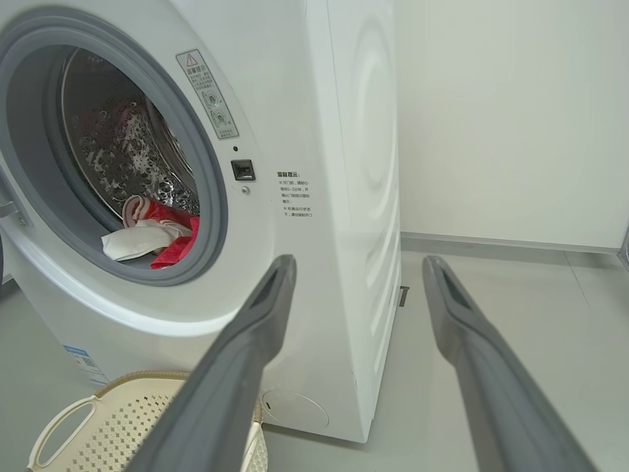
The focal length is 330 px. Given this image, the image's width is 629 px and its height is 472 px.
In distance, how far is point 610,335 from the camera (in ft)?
1.959

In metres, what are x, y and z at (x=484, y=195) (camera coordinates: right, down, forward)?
(0.423, -0.104, 0.781)

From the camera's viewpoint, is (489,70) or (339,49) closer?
(339,49)

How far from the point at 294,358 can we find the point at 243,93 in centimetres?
31.3

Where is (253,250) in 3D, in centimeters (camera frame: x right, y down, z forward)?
(-6.9, 1.6, 37.7)

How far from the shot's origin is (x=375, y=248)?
1.631ft

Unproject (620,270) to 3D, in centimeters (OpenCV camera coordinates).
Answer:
(80.4, 8.9, 76.0)

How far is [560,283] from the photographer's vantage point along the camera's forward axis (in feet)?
2.493

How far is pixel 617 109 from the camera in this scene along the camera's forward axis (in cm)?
59.8

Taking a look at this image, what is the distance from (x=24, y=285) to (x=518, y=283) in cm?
103.1

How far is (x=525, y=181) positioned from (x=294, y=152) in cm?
68.3

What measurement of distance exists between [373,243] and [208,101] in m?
0.277

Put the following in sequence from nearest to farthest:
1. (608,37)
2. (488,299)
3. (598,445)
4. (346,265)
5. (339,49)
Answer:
(339,49)
(346,265)
(598,445)
(608,37)
(488,299)

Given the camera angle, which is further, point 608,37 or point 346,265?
point 608,37

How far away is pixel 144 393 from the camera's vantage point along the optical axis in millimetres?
533

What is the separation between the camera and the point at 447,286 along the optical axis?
3.92 inches

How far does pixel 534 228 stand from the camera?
774 mm

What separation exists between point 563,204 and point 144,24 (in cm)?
85.9

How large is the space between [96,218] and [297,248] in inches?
14.43

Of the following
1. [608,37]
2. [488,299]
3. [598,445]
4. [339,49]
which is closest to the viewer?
[339,49]

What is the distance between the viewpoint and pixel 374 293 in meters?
0.500

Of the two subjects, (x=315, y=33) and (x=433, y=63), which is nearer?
(x=315, y=33)

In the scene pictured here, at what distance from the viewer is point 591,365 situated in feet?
1.800
